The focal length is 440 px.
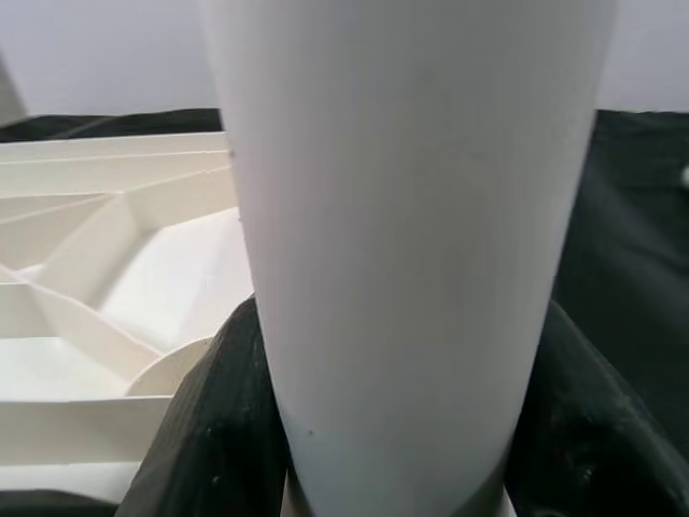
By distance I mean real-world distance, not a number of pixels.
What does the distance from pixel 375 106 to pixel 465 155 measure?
0.041 ft

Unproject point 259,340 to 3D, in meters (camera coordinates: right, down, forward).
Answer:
(-0.012, 0.013, 0.064)

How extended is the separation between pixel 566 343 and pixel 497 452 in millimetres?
18

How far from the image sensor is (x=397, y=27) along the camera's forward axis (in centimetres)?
4.7

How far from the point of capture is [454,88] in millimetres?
49

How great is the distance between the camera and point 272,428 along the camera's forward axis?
0.061 meters

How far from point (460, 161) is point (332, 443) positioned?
41 mm

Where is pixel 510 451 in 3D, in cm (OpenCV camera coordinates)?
(2.4, 2.9, 6.3)

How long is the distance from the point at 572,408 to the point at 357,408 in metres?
0.027

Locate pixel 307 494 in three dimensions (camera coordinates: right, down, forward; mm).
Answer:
(-6, 36, 65)

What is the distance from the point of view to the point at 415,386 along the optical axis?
0.175ft

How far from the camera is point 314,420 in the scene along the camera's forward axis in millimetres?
60

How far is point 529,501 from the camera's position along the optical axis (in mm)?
60

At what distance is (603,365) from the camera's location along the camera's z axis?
0.200 ft

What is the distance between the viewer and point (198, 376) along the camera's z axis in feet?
0.201

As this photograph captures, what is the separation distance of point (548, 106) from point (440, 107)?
1.4 centimetres

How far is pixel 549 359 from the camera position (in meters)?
0.060
